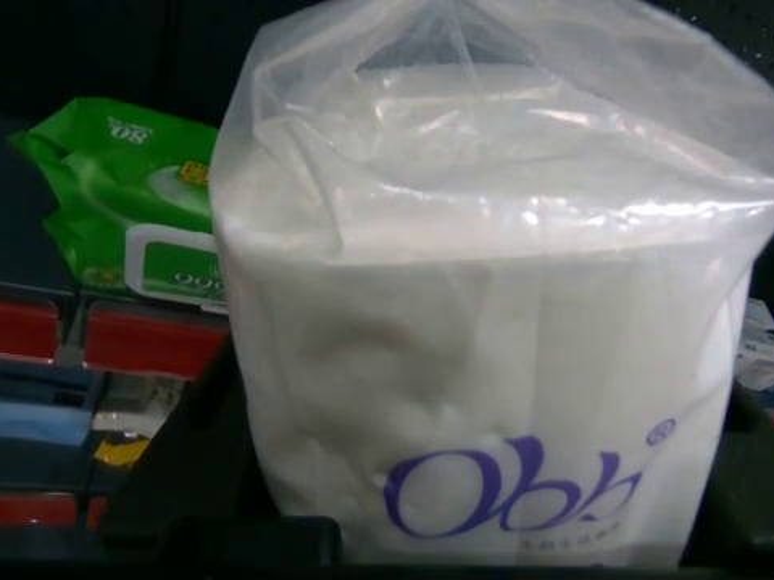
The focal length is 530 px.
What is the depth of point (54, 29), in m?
0.44
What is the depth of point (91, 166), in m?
0.24
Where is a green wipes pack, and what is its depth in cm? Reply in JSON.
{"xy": [121, 155], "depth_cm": 25.8}
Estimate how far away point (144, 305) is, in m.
0.32
